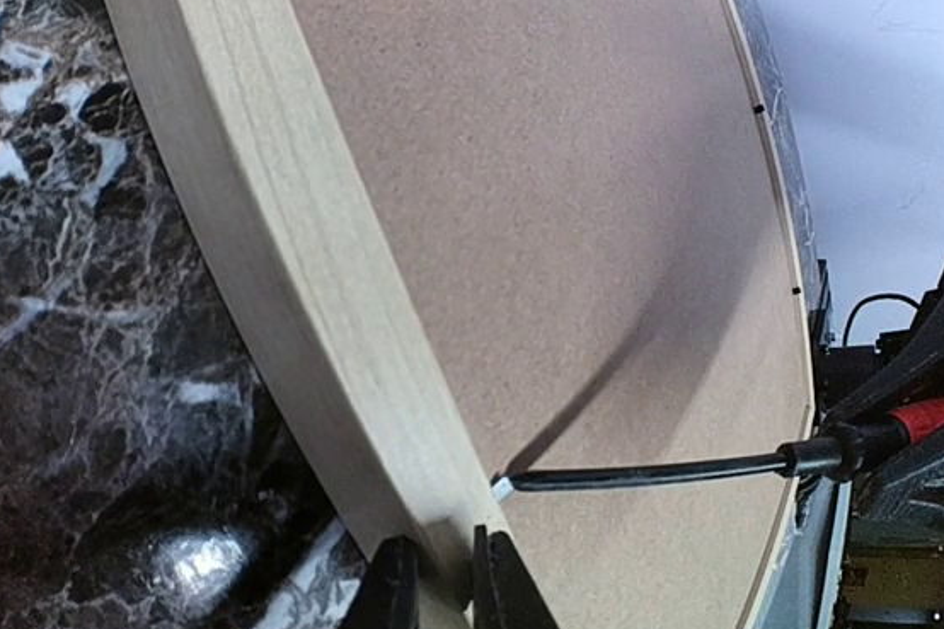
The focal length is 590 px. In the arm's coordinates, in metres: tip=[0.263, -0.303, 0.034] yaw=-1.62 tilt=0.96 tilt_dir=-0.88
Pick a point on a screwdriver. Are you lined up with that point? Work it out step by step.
Screwdriver: at (842, 450)
Going straight down, the gripper lands at: (378, 535)
Offset right in the image: about 0.085 m
Offset up in the image: about 0.006 m
Image right, in the arm's axes = (cos(yaw), sin(yaw)) = (cos(-1.62), sin(-1.62)) = (-0.049, -0.999)
Image up, in the arm's axes = (-sin(yaw), cos(yaw)) = (0.999, -0.049)
Move = offset right * image right + offset up * image up = 0.085 * (-0.049, -0.999) + 0.006 * (0.999, -0.049) = (0.002, -0.085) m
Target = tip + move = (0.263, -0.303) + (0.002, -0.085) = (0.265, -0.388) m
Length of the move = sqrt(0.002^2 + (-0.085)^2) = 0.085 m
Lined up (within 0.02 m)? 0.085 >= 0.02, so no
